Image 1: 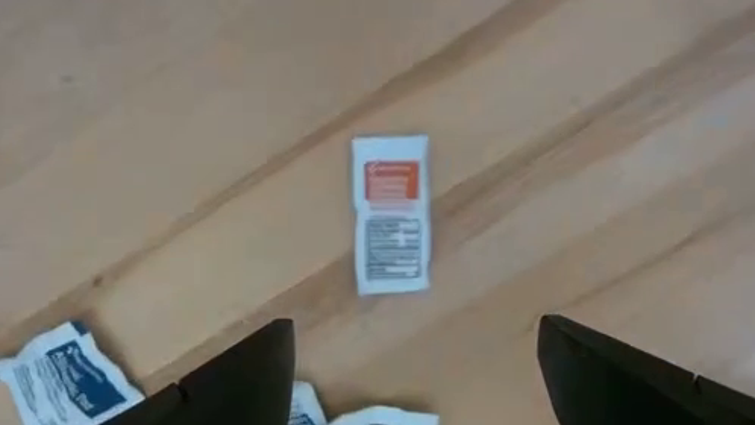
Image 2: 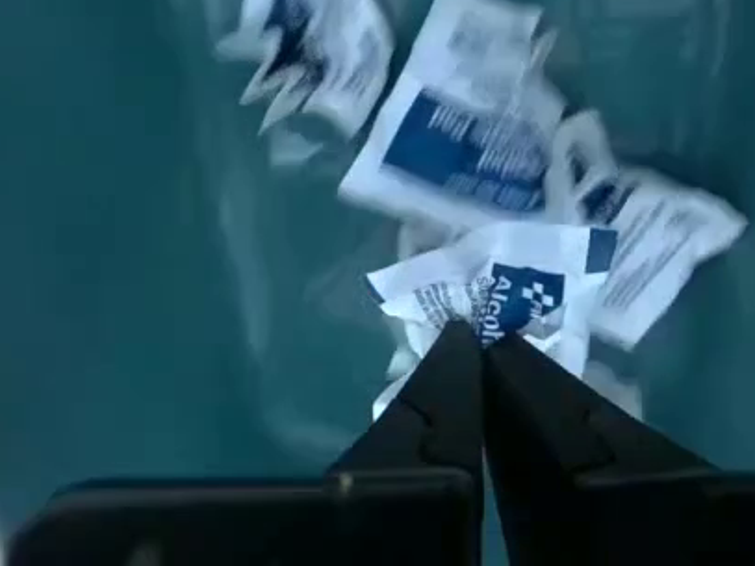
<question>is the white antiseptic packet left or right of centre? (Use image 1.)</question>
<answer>left</answer>
